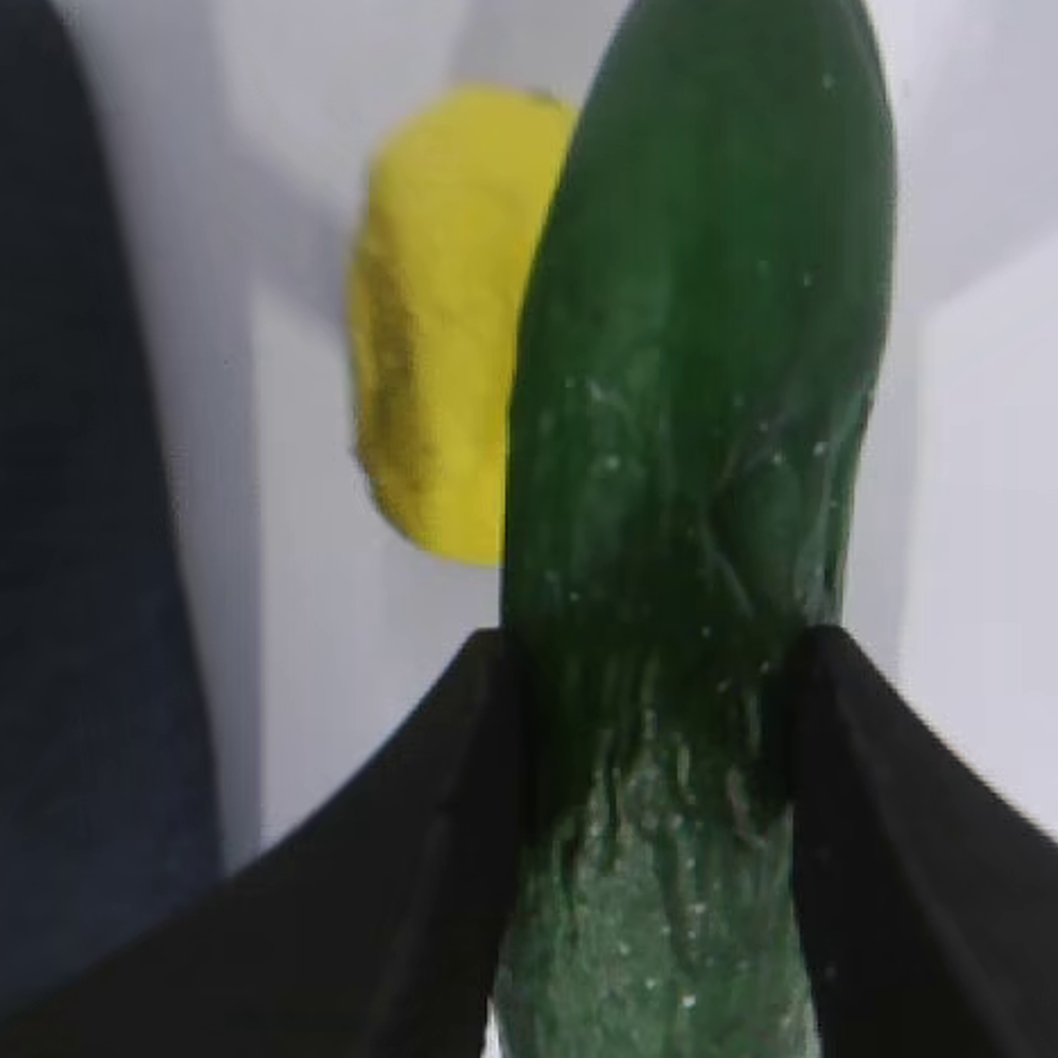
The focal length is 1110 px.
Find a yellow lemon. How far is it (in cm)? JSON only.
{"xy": [445, 379], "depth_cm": 14.3}
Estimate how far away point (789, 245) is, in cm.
9.7
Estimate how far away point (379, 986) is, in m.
0.061
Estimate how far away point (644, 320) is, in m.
0.097
